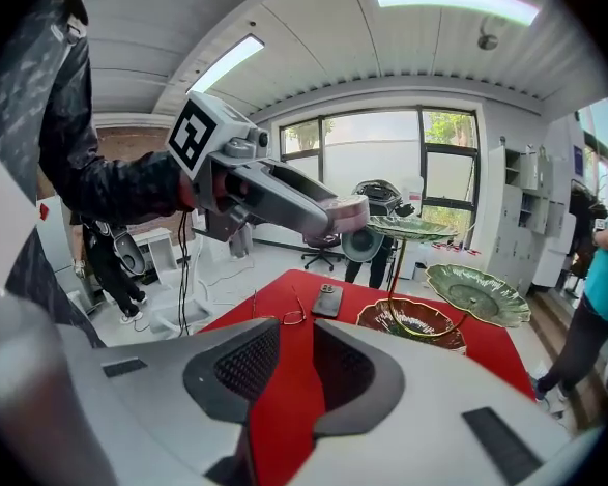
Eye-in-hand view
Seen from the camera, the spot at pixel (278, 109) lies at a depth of two hundred forty-three centimetres.
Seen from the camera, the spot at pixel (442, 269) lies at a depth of twenty-six centimetres.
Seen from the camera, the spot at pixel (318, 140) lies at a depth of two hundred sixty-seven centimetres.
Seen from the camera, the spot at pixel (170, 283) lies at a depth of one hundred fifteen centimetres.
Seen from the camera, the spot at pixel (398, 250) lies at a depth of one hundred ninety centimetres.
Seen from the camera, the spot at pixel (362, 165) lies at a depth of two hundred forty-six centimetres.
